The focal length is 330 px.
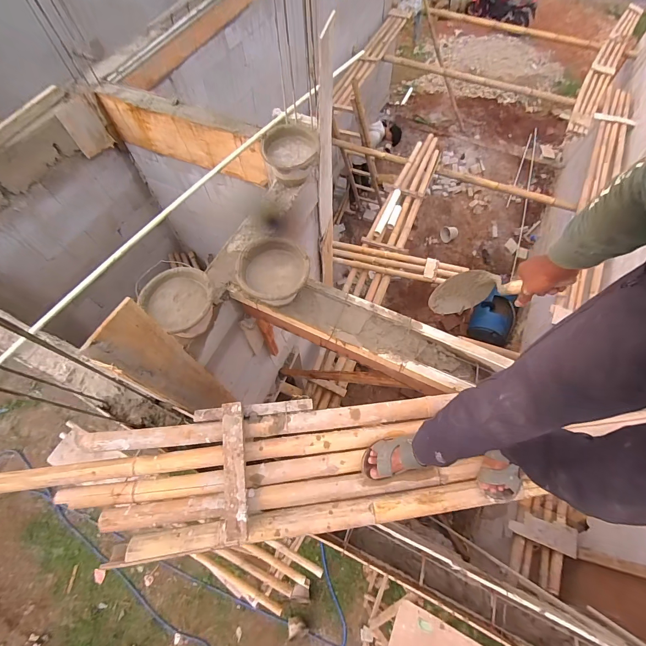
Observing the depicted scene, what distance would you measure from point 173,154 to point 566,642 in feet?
9.464

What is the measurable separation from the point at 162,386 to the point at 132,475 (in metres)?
0.297

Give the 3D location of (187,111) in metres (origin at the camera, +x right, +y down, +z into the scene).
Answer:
(-0.752, -1.175, 1.862)

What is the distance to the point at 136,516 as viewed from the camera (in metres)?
0.953

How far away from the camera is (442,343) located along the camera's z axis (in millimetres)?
1233

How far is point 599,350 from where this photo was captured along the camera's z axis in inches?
17.24

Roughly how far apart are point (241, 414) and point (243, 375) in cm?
85.7

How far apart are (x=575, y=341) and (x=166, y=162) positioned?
8.401 ft

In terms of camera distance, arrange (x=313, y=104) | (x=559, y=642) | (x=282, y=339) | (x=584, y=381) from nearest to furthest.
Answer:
1. (x=584, y=381)
2. (x=559, y=642)
3. (x=313, y=104)
4. (x=282, y=339)

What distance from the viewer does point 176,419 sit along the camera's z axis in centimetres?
115.6

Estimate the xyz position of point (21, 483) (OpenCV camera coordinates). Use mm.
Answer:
(-904, 482, 1001)

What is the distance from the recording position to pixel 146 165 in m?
2.439

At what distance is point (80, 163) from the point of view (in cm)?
217.5

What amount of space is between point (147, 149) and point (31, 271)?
3.520 feet

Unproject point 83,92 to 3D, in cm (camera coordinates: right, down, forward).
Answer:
(-141.5, -136.0, 197.4)

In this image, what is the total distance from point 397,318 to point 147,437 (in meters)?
0.926

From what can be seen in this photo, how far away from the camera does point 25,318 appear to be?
1995 millimetres

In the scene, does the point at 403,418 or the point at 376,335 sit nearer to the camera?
the point at 403,418

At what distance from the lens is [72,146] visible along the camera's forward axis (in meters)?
2.081

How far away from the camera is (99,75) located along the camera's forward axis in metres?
2.107

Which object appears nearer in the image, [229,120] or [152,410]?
[152,410]

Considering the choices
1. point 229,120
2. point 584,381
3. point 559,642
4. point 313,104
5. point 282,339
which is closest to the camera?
point 584,381
